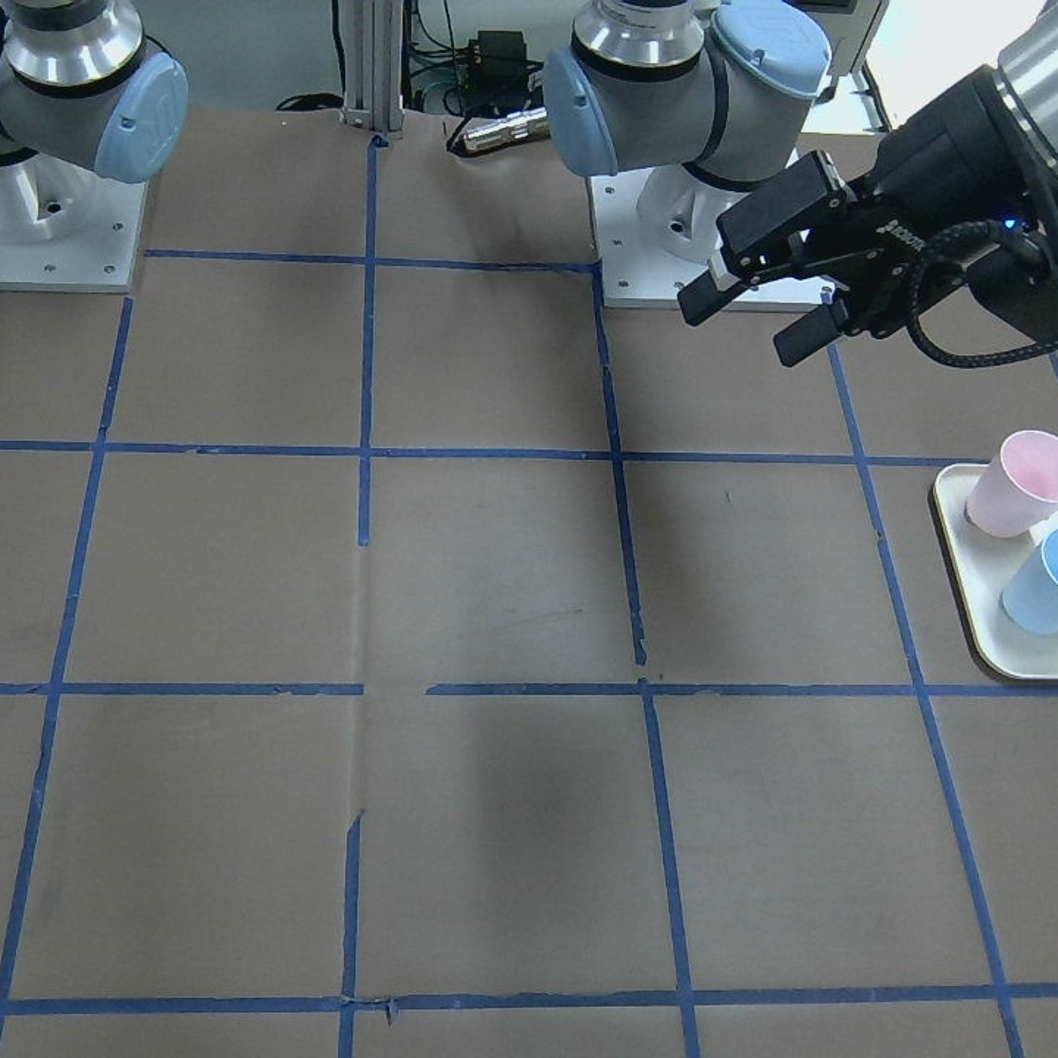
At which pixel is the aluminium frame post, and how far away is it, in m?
(371, 30), 1.093 m
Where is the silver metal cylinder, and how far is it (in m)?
(519, 127), 1.180 m
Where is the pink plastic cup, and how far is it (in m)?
(1036, 472), 0.936 m
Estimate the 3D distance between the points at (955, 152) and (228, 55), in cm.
216.4
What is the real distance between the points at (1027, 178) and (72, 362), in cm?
83.3
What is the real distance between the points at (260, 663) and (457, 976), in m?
0.29
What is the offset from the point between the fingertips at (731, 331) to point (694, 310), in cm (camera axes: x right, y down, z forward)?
-3.1, -0.3, -4.0
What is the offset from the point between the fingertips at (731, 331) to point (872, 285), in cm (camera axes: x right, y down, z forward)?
6.3, -1.5, -4.3
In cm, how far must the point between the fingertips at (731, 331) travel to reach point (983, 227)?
14.0
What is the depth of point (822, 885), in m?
0.79
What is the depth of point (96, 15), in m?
0.82
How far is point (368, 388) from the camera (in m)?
1.00
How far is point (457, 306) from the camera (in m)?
1.06
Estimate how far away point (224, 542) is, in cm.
91.2
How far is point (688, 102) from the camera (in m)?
0.93
